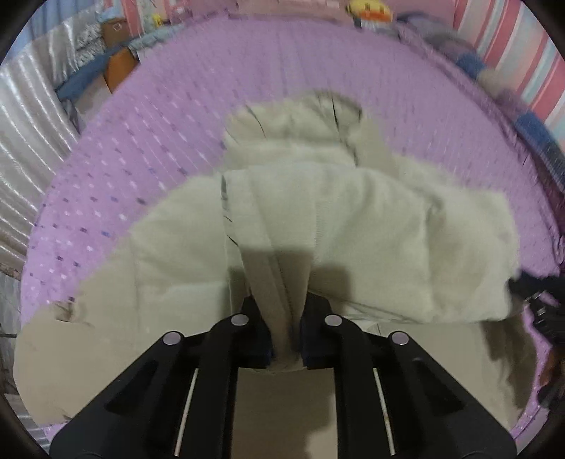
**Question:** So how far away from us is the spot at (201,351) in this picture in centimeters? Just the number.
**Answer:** 6.5

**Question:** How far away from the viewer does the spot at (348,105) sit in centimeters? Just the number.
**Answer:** 24.2

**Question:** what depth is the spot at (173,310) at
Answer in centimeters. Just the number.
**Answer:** 17.2

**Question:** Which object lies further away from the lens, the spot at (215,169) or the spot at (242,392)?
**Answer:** spot at (215,169)

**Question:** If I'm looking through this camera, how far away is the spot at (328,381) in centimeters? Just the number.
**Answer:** 14.7

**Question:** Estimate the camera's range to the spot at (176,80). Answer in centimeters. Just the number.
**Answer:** 39.5

